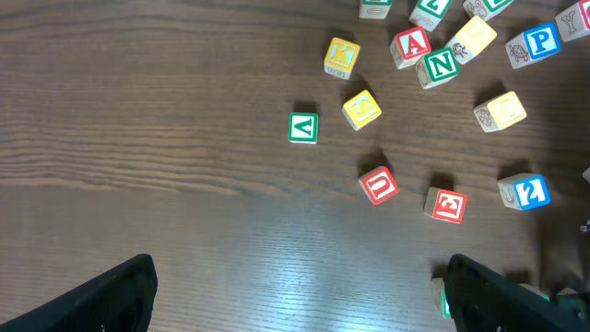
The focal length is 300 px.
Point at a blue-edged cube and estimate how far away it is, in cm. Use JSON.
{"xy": [523, 187], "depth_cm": 29.8}
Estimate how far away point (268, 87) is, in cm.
35.2
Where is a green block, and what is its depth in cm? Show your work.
Pixel: (304, 121)
Opposite edges: (288, 127), (317, 129)
Span in pixels = √((317 - 288)² + (129 - 127)²) = 29 px
Physical span ≈ 3.1 cm
Depth = focal length · physical span / span in pixels = 300 · 3.1 / 29 = 32.1 cm
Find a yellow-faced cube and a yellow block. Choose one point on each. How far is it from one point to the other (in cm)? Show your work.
Yellow-faced cube: pixel (361, 110), depth ≈ 31.2 cm
Yellow block: pixel (476, 35), depth ≈ 30.0 cm
Gap across the image ≈ 13.6 cm
Depth gap = 31.2 - 30.0 = 1.2 cm
Straight-line distance = √(gap across the image² + depth gap²) = √(13.6² + 1.2²) = 13.7 cm
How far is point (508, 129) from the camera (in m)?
0.328
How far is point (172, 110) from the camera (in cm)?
36.3
